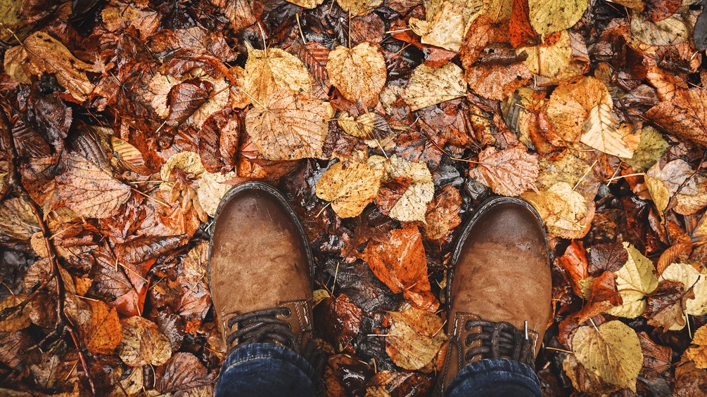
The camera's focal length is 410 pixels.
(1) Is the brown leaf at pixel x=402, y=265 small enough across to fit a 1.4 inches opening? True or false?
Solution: False
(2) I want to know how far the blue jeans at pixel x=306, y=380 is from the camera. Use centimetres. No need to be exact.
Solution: About 39 centimetres from the camera.
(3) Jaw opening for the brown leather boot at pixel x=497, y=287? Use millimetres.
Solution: Just about 113 millimetres.
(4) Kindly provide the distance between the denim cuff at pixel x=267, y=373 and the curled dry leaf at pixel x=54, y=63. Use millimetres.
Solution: 372 millimetres or so.
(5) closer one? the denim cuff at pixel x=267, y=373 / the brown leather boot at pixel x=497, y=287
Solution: Closer: the denim cuff
